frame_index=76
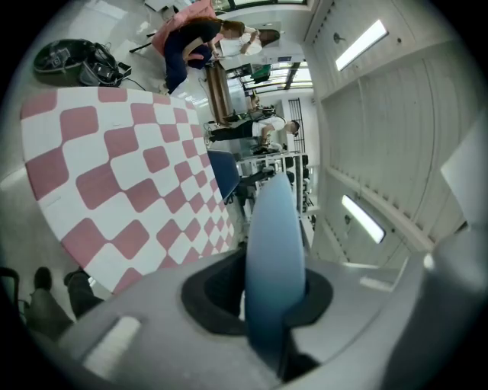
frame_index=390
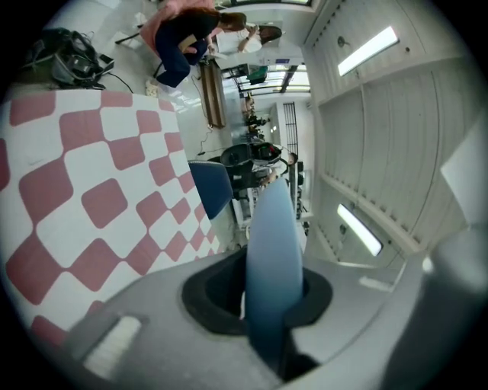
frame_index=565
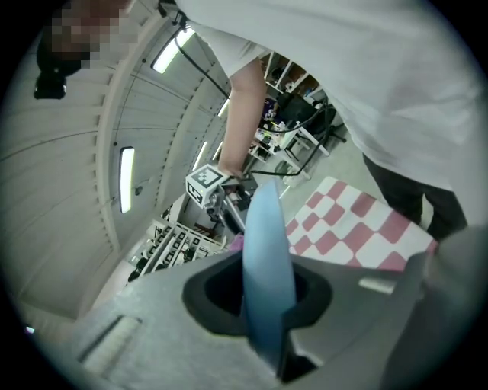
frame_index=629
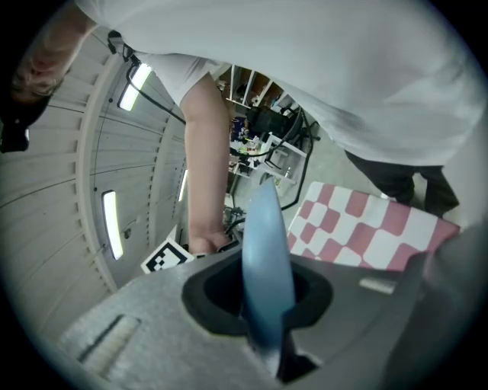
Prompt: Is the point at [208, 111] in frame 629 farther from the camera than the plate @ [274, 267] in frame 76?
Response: Yes.

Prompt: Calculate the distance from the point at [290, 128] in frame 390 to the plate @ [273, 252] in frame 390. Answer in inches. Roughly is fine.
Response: 225 inches.

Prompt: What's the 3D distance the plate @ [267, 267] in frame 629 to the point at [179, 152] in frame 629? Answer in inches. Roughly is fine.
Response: 178 inches.

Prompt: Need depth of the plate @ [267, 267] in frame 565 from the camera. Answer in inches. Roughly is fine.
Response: 3 inches.

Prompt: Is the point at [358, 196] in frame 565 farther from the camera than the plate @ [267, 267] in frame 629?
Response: Yes.

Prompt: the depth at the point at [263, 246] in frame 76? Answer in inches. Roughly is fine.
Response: 3 inches.

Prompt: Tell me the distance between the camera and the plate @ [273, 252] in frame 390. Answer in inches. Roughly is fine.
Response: 3 inches.

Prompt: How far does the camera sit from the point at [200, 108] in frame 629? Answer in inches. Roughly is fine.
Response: 7 inches.

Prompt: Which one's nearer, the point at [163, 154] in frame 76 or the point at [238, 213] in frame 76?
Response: The point at [163, 154] in frame 76.

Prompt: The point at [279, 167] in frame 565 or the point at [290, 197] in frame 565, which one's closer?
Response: The point at [290, 197] in frame 565.

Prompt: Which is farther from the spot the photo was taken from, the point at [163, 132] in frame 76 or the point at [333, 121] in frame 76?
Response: The point at [333, 121] in frame 76.

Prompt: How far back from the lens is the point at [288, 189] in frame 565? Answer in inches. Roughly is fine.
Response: 87 inches.

